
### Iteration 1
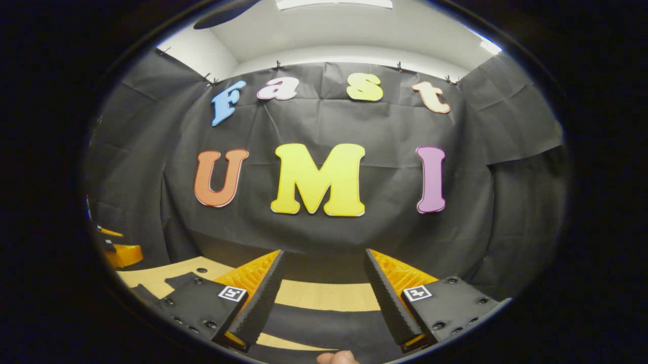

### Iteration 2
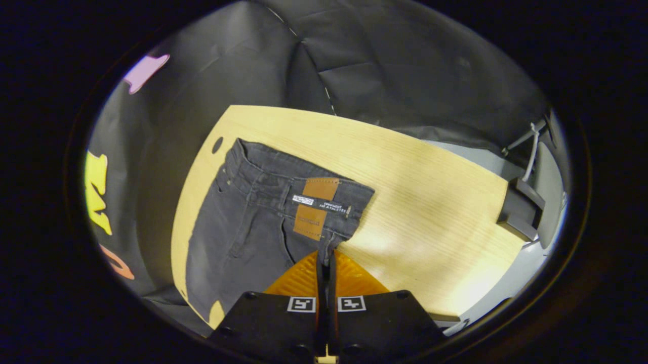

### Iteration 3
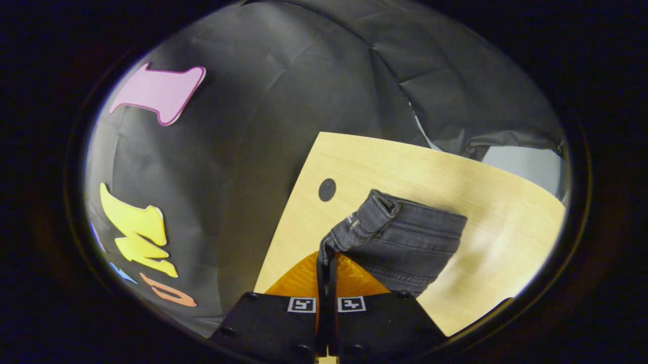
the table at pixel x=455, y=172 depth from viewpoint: 158 millimeters
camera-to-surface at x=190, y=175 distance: 269 millimeters
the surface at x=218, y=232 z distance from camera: 360 millimeters
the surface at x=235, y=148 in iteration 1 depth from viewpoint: 639 millimeters
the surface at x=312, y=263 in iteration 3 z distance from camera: 117 millimeters
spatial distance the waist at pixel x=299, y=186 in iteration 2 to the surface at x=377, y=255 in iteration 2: 116 millimeters
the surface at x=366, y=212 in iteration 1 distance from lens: 575 millimeters
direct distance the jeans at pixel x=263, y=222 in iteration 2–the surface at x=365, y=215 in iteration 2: 126 millimeters
